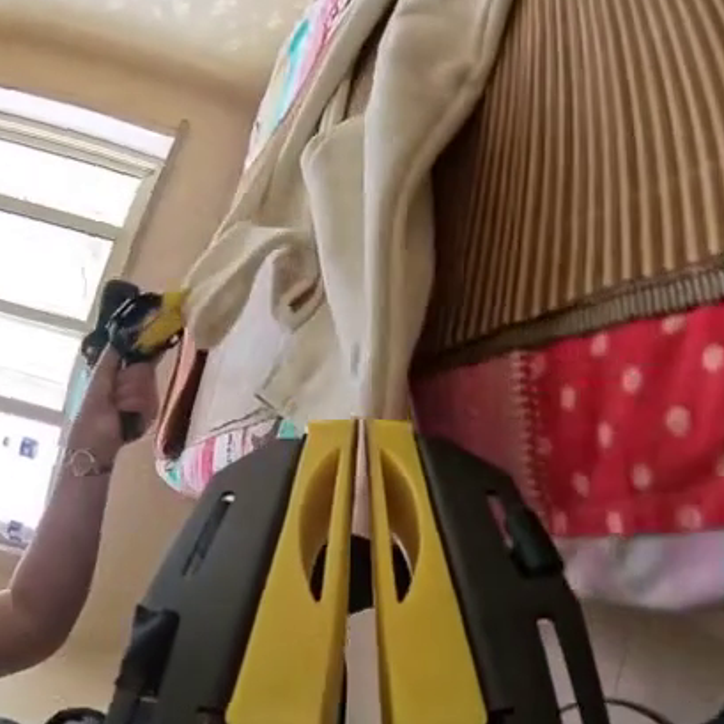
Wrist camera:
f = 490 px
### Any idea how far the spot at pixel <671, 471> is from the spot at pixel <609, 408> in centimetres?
Around 3 cm.

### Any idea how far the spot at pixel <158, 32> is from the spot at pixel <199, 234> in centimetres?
Around 100 cm.

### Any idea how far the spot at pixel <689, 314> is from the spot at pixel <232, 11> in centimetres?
Around 231 cm.

